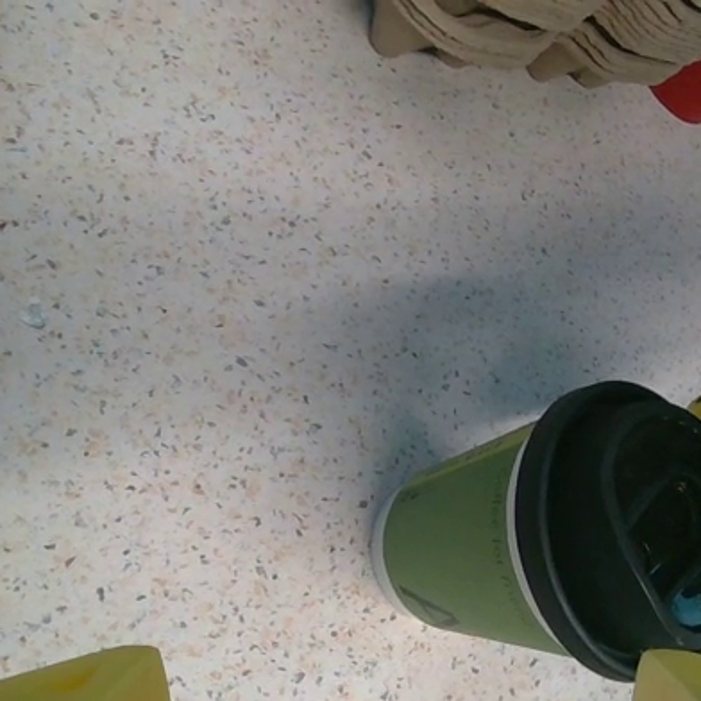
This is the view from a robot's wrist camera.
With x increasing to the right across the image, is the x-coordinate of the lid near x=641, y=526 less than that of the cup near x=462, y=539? no
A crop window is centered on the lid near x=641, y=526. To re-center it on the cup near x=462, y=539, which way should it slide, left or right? left
